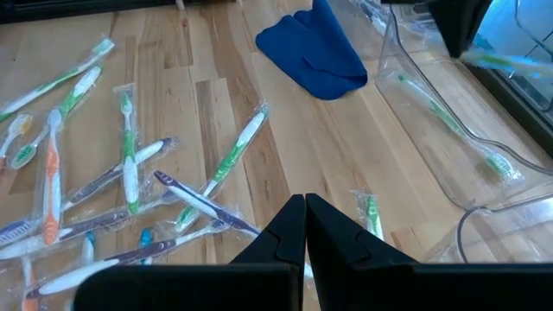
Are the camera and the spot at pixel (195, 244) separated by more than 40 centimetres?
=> no
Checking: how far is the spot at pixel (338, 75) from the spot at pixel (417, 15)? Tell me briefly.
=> Around 13.6 centimetres.
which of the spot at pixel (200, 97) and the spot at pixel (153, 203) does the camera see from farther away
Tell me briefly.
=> That would be the spot at pixel (200, 97).
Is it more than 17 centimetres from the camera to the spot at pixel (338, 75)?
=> yes
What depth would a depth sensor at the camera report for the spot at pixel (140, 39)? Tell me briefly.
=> The camera is 45.2 centimetres from the spot at pixel (140, 39).
